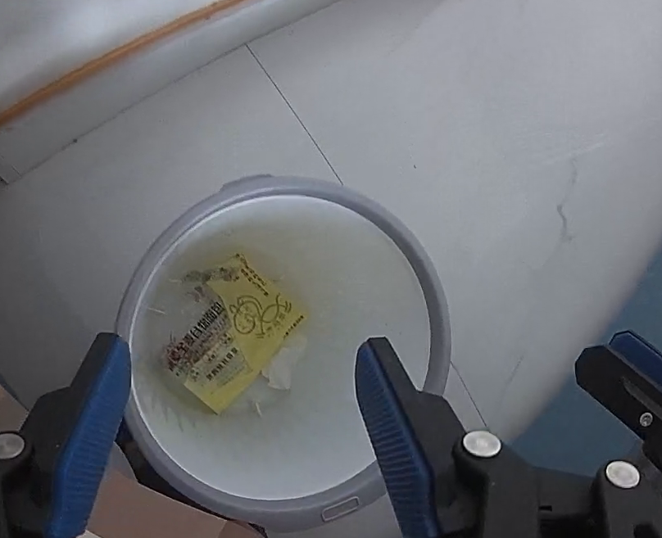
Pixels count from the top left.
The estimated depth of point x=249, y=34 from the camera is 494 millimetres.
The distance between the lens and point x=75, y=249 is 449 millimetres.
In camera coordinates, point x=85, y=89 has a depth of 358 millimetres.
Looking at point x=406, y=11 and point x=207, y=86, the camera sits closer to point x=207, y=86.
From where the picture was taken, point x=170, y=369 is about 442 millimetres away.
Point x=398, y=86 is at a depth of 585 millimetres.
